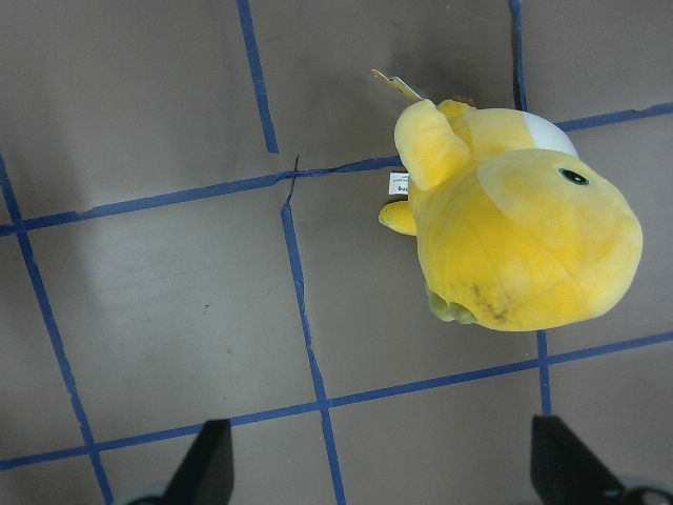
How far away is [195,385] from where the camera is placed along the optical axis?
493mm

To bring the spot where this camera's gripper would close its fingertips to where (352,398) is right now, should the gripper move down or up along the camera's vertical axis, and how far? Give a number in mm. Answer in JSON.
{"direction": "down", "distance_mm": 92}

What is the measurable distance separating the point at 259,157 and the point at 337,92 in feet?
0.302

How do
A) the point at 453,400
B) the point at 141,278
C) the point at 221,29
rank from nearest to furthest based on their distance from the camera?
the point at 221,29 → the point at 141,278 → the point at 453,400

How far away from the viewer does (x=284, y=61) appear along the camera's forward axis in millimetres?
432

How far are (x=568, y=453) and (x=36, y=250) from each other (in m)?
0.478

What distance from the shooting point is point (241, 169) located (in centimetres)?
45.0

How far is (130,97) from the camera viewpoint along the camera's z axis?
16.96 inches

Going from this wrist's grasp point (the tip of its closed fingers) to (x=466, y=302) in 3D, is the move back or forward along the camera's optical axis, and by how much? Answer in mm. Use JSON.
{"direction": "forward", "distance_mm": 123}

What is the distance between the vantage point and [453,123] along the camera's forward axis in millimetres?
373

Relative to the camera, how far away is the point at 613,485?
11.0cm

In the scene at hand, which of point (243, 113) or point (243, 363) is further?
point (243, 363)

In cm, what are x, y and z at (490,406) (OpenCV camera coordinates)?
(16.2, 16.2, 51.9)

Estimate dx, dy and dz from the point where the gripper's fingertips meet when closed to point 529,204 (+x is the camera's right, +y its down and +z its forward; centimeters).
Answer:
(9.0, -8.4, 10.0)

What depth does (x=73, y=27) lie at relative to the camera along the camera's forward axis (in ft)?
1.363

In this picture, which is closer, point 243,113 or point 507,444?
point 243,113

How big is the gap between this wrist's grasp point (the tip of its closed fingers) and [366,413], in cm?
36.9

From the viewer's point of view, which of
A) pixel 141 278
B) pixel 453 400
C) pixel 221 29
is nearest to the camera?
pixel 221 29

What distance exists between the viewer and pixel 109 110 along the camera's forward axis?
0.432 metres

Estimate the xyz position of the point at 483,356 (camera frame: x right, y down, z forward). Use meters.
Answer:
(0.151, 0.106, 0.506)

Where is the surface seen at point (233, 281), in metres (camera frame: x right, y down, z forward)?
(-0.101, 0.026, 0.473)

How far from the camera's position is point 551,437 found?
13.2cm

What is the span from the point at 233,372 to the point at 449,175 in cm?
30.0

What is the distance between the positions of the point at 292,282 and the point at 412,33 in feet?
0.832

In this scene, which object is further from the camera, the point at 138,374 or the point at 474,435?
the point at 474,435

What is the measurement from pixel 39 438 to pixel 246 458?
0.211 meters

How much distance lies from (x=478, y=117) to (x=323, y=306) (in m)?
0.228
